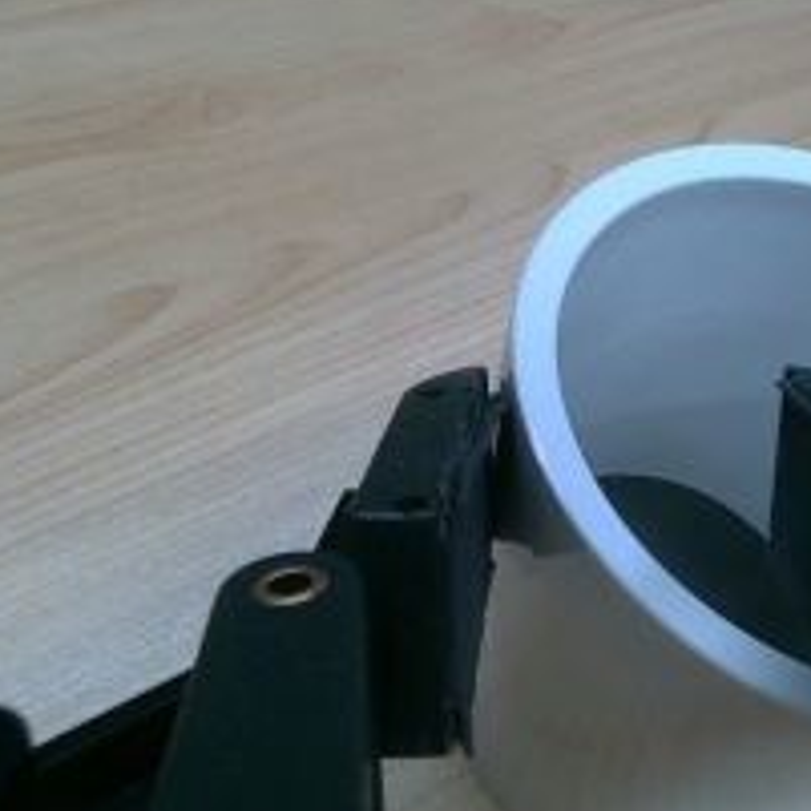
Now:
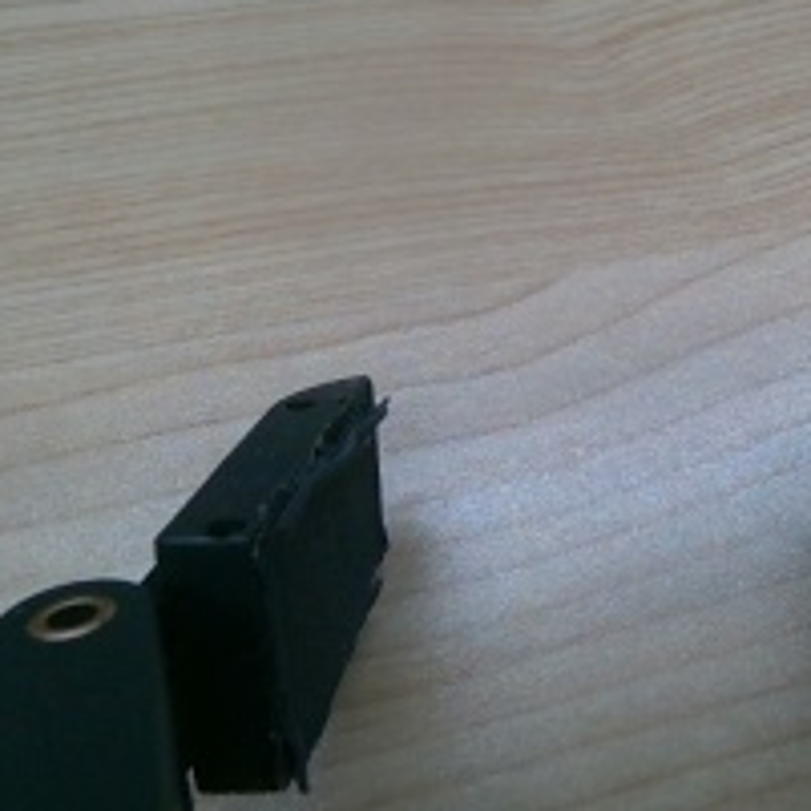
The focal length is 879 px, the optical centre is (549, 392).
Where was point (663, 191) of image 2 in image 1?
out of view
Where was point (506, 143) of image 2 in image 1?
out of view
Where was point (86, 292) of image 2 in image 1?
out of view
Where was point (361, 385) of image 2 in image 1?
on the gripper
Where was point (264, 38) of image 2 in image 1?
out of view
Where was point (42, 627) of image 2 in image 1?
on the gripper
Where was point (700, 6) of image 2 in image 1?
out of view
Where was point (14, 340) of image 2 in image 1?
out of view
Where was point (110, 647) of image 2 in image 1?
on the gripper
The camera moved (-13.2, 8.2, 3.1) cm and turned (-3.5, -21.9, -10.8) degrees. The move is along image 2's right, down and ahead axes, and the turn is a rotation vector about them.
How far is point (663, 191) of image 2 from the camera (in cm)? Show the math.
In image 1: out of view, so can't triangulate
Depth ≈ 13.8 cm
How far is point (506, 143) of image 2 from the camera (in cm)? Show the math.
In image 1: out of view, so can't triangulate
Depth ≈ 14.3 cm
